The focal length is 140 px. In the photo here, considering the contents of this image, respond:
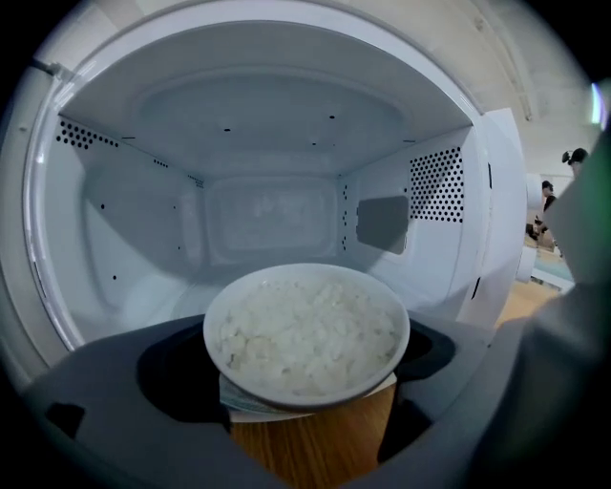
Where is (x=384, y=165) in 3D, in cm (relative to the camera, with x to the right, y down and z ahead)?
(10.9, -11.1, 17.3)

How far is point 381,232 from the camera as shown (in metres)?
0.20

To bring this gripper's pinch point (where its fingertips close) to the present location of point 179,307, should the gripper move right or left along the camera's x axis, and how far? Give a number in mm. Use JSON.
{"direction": "left", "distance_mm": 153}

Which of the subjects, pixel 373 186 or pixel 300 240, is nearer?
pixel 373 186

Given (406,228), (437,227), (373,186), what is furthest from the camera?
(373,186)

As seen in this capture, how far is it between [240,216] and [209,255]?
9.8cm

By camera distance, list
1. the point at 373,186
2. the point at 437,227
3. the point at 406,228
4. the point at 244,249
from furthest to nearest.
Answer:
the point at 244,249 → the point at 373,186 → the point at 406,228 → the point at 437,227

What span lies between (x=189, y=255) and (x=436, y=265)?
0.34 m

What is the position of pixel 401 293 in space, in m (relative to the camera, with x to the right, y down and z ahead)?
(0.121, 0.062, 0.159)

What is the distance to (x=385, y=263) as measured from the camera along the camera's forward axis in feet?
0.63

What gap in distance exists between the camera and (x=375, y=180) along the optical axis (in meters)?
0.20

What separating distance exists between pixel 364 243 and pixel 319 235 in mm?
109

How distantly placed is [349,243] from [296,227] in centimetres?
11.7

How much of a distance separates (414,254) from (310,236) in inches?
8.34

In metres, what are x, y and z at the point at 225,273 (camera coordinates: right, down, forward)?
(-0.148, 0.053, 0.242)

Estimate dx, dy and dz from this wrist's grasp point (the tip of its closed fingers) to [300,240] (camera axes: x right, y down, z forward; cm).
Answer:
(-2.1, -6.4, 20.2)

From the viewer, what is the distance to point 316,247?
1.069ft

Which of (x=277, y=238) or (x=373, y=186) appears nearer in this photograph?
(x=373, y=186)

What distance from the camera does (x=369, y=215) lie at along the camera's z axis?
0.22m

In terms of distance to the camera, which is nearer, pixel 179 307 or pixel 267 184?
pixel 179 307

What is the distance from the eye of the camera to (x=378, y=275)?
0.678ft

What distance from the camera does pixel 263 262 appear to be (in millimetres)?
295

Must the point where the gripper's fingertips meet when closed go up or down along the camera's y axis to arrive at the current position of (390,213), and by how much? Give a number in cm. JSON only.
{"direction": "up", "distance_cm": 9.6}

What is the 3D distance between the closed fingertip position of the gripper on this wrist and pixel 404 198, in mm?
160

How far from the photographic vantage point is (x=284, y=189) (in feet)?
0.91

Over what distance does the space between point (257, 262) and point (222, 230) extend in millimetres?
95

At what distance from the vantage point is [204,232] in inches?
9.51
